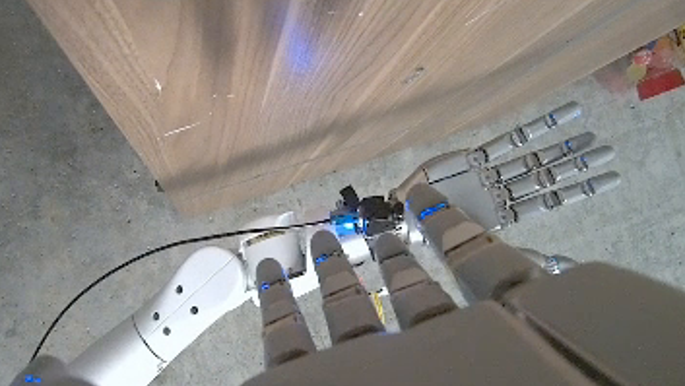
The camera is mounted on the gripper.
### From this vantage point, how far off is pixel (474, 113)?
80.0 cm.

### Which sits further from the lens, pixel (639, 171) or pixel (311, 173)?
Pixel (639, 171).

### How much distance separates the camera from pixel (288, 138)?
48.2 cm.

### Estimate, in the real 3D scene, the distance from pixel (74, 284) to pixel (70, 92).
34.7 cm.

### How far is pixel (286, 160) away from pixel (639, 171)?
85.6 cm.

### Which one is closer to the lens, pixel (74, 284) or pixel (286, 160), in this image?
Pixel (286, 160).

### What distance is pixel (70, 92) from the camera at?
77.4 cm.

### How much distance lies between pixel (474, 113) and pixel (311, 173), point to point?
29.4 cm.

